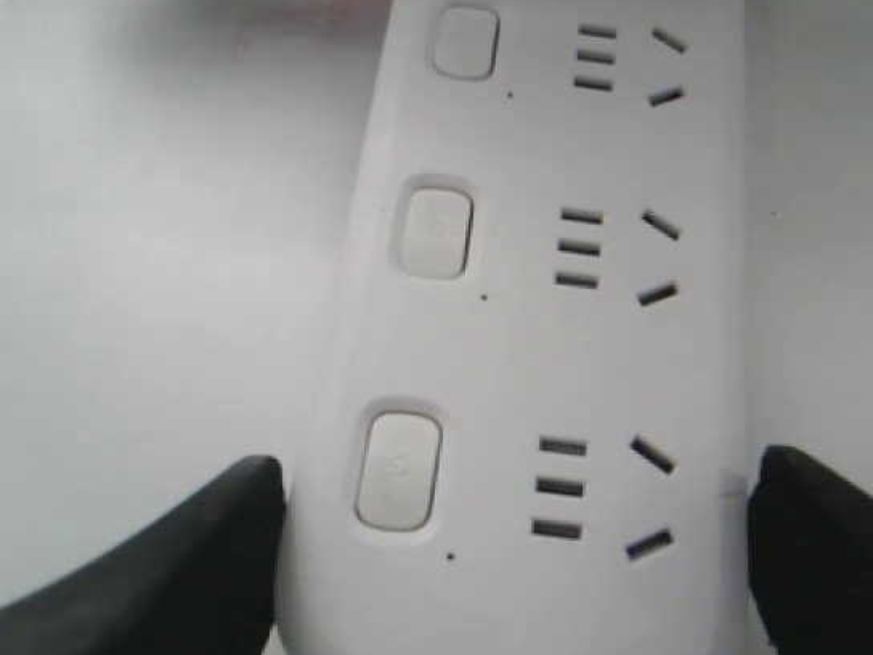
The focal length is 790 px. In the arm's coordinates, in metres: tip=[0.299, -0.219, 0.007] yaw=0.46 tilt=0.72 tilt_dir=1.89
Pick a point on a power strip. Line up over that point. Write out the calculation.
Power strip: at (515, 546)
Spot straight below the gripper: (521, 540)
Gap right in the picture ≈ -0.003 m
Gap up in the picture ≈ -0.002 m
Picture right, in the arm's axes = (cos(yaw), sin(yaw)) = (cos(0.46), sin(0.46)) = (0.896, 0.444)
Picture up, in the arm's axes = (-sin(yaw), cos(yaw)) = (-0.444, 0.896)
Move = gap right × picture right + gap up × picture up = -0.003 × (0.896, 0.444) + (-0.002) × (-0.444, 0.896) = (-0.002, -0.003) m
Goal = tip + move = (0.299, -0.219) + (-0.002, -0.003) = (0.297, -0.222) m
Distance to move = √((-0.002)² + (-0.003)²) = 0.004 m
Already lined up (within 0.02 m)? 0.004 < 0.02, so yes
